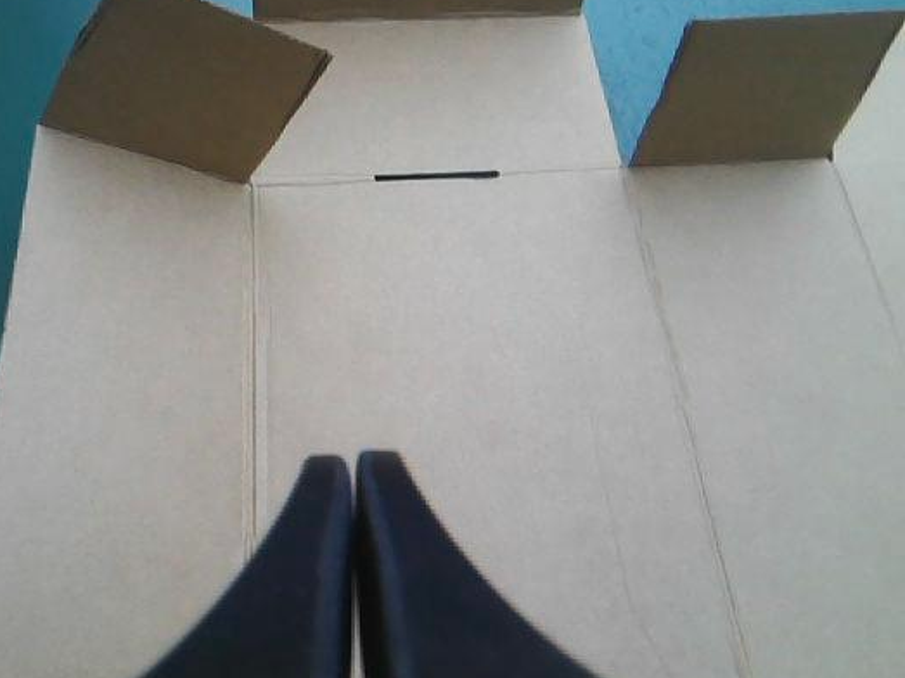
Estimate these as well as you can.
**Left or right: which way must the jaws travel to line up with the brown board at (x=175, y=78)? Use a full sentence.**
The side of the gripper that the brown board at (x=175, y=78) is on is the left.

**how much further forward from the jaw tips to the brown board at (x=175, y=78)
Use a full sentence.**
To be level with the brown board at (x=175, y=78), the gripper must still advance 271 millimeters.

